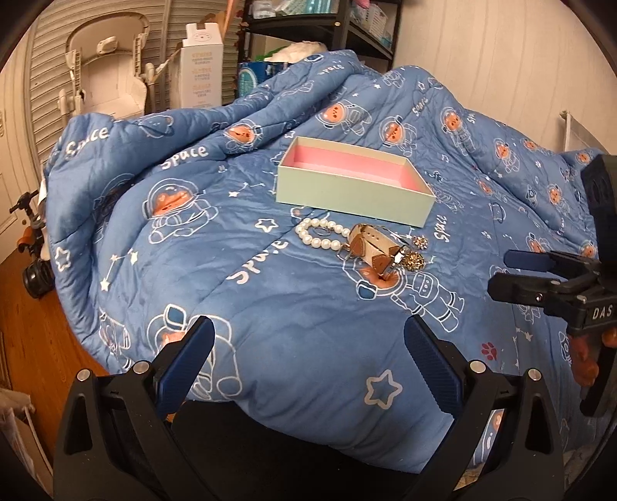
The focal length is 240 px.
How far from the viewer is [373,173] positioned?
15.68 inches

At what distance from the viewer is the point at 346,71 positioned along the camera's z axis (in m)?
0.456

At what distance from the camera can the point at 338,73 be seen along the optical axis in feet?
1.447

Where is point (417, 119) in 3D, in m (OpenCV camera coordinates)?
(0.261, -0.308, 0.460)

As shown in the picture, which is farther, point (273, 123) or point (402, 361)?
point (273, 123)

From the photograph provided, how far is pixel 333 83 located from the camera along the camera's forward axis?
440mm

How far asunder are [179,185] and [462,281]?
0.350 meters

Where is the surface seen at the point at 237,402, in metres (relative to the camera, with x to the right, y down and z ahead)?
(-0.050, 0.108, 0.137)

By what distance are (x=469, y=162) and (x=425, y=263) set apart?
47.5 centimetres

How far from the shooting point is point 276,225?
24.7 centimetres

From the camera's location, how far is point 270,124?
0.390 meters

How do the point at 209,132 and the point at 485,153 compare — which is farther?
the point at 485,153

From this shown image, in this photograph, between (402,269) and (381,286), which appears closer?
(381,286)

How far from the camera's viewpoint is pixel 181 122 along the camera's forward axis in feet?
0.912

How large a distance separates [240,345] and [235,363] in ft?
0.044

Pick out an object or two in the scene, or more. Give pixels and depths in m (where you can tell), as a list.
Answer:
- white baby chair (103, 73)
- tall white carton (201, 65): 0.425 m
- pearl bracelet (317, 236)
- wooden floor (34, 328)
- pale green box (347, 190): 0.271 m
- quilt (269, 301): 0.169 m

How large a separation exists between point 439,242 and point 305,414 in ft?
0.833

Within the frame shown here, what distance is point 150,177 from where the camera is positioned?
0.240m
